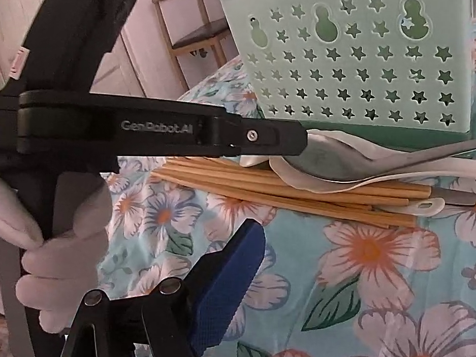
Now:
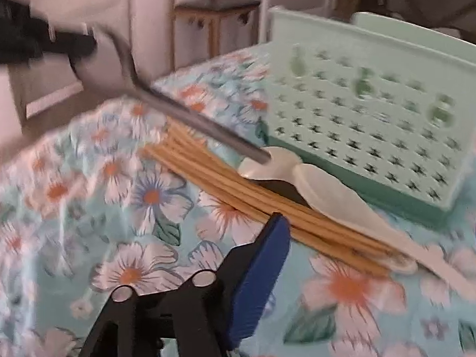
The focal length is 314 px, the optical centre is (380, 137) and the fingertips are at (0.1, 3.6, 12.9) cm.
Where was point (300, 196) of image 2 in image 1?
[302, 166]
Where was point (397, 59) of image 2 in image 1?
out of view
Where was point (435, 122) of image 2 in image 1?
[412, 34]
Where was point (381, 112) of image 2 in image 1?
[355, 47]
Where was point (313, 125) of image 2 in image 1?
[297, 90]
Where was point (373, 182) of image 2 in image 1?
[378, 128]
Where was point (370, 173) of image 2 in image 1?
[372, 119]
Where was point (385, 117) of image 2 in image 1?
[361, 51]
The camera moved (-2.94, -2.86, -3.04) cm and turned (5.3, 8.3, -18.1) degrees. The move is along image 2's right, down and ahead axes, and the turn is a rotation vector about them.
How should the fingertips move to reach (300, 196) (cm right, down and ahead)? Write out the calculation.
Match in image 1: (302, 166)
Lens distortion: small
Corrected for the turn = (302, 166) rotated by (-5.3, -8.3, 18.1) degrees = (241, 163)
Parallax in x = 241 - 300 = -59 px
Pixels from centre = 241 - 380 = -139 px
Depth = (focal length · move right - pixels from centre · move ahead) / parallax = (314 · (-2.94) - (-139) · (-3.04)) / (-59) = (-923.16 - 422.56) / (-59) = -1345.72 / (-59) = 22.8 cm
Right of the camera ≈ -6.0 cm
Down from the camera ≈ 4.5 cm
Offset = (right, down, depth) - fingertips = (-6.0, 4.5, 22.8) - (0.1, 3.6, 12.9) = (-6.1, 0.9, 9.9) cm
Is that point where the fingertips would close? no
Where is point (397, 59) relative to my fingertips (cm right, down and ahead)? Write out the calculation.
Match in image 1: out of view, so can't triangulate
Estimated depth ≈ 20.5 cm
Right of the camera = (x - centre x) · depth / focal length = (397 - 380) · 20.5 / 314 = 1.1 cm
Down from the camera = (y - centre y) · depth / focal length = (59 - 137) · 20.5 / 314 = -5.1 cm
Offset = (right, down, depth) - fingertips = (1.1, -5.1, 20.5) - (0.1, 3.6, 12.9) = (1.0, -8.7, 7.6) cm
Is that point where the fingertips would close? no
